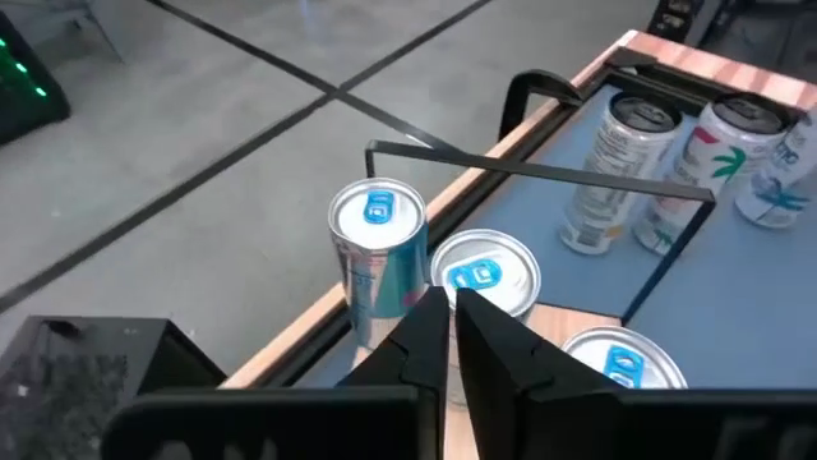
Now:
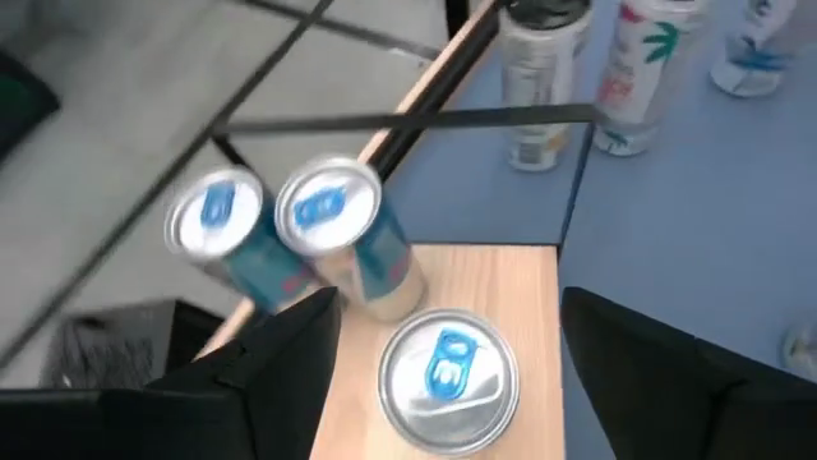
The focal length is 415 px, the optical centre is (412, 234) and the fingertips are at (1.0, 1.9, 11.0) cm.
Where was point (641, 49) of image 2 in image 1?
[710, 165]
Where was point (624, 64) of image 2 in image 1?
[691, 175]
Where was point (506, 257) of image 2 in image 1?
[573, 319]
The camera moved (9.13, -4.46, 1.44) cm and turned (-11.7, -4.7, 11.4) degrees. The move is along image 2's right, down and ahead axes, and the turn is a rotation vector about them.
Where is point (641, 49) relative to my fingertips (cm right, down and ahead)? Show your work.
In image 1: (710, 165)
Lens distortion: small
With the camera's turn undone = (710, 165) rotated by (11.7, 4.7, -11.4) degrees = (759, -6)
Shift in x = 759 - 641 = 118 px
Pixels from centre = 759 - 412 = 347 px
Depth = (focal length * move right - pixels from centre * move ahead) / shift = (415 * 9.13 - 347 * 1.44) / 118 = (3788.95 - 499.68) / 118 = 3289.27 / 118 = 27.9 cm
Right of the camera ~ 15.6 cm
Down from the camera ~ -12.6 cm
From the fingertips = (right, down, depth) - fingertips = (15.6, -12.6, 27.9) - (1.0, 1.9, 11.0) = (14.6, -14.5, 16.9) cm
Is that point where the fingertips would close? no
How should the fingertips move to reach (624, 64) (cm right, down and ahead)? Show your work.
In image 1: (691, 175)
Lens distortion: small
With the camera's turn undone = (691, 175) rotated by (11.7, 4.7, -11.4) degrees = (736, 12)
Shift in x = 736 - 624 = 112 px
Pixels from centre = 736 - 412 = 324 px
Depth = (focal length * move right - pixels from centre * move ahead) / shift = (415 * 9.13 - 324 * 1.44) / 112 = (3788.95 - 466.56) / 112 = 3322.39 / 112 = 29.7 cm
Right of the camera ~ 15.4 cm
Down from the camera ~ -12.3 cm
From the fingertips = (right, down, depth) - fingertips = (15.4, -12.3, 29.7) - (1.0, 1.9, 11.0) = (14.4, -14.2, 18.7) cm
Is that point where the fingertips would close? no
